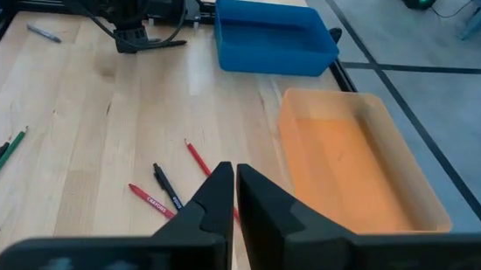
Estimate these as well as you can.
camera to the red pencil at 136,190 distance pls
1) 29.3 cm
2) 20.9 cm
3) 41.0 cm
3

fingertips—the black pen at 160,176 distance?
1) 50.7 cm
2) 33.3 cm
2

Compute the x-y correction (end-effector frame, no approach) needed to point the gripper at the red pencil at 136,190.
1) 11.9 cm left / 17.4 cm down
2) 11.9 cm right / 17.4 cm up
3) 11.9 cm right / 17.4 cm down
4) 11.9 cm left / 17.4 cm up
1

